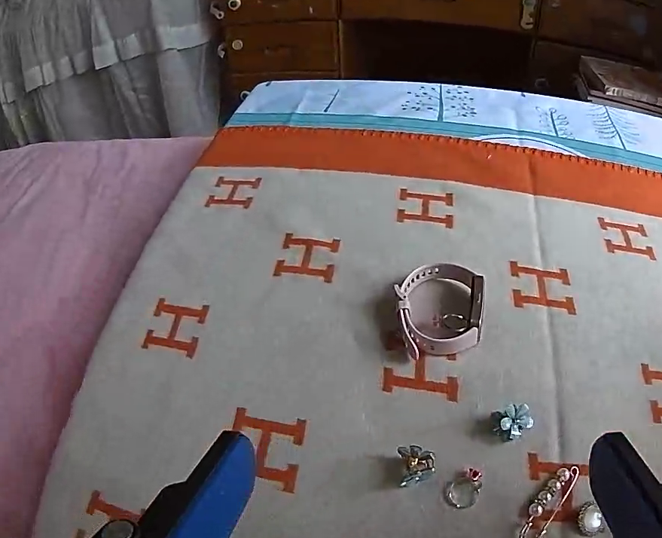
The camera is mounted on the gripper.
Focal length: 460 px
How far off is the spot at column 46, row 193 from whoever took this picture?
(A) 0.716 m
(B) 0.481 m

A

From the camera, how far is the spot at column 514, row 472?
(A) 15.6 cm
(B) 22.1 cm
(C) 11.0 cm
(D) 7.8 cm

B

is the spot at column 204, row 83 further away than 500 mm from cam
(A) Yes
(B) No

A

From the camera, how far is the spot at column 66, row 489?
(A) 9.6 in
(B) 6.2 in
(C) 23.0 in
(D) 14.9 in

A

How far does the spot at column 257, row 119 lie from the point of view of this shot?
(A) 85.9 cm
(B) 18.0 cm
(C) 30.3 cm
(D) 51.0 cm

D

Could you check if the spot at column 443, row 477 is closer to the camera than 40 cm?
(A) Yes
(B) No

A

